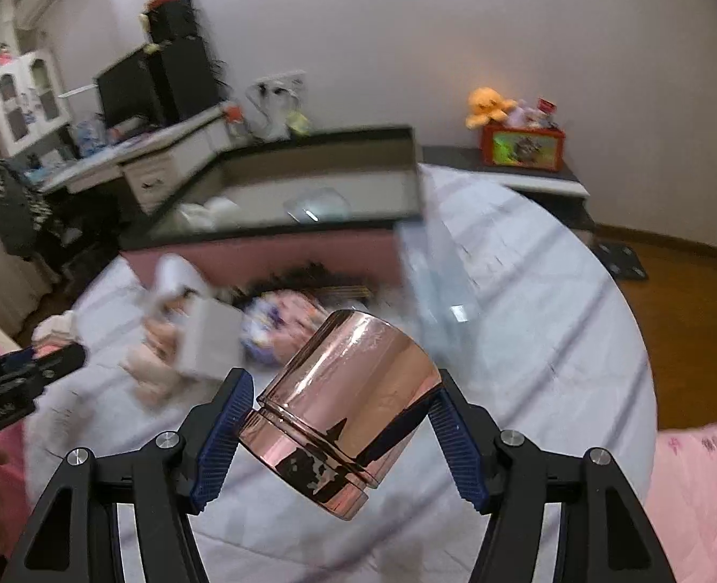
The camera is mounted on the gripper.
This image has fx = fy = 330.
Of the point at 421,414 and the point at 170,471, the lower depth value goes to the point at 170,471.
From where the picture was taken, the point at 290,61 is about 116 centimetres away.
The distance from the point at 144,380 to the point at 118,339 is 9 centimetres.
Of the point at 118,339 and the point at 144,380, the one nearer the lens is the point at 144,380.
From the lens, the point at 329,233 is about 22 centimetres away.
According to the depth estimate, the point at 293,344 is 20 centimetres from the camera.
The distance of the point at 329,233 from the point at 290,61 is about 137 centimetres.
